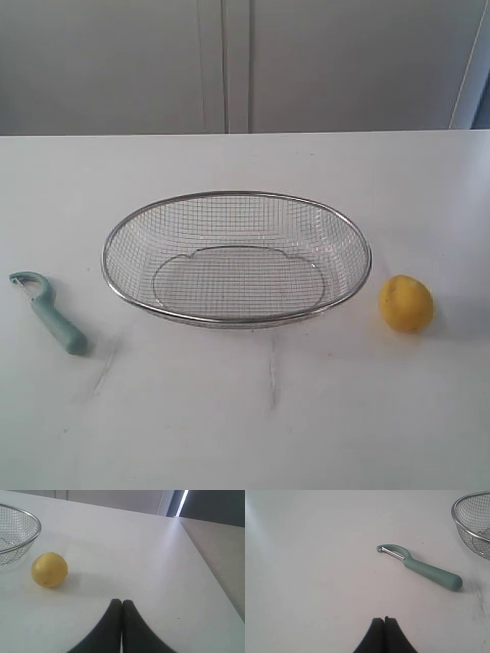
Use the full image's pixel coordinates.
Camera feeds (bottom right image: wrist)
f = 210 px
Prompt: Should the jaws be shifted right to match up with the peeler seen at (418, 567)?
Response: Yes.

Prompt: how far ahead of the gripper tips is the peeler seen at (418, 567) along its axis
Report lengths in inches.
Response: 8.6 inches.

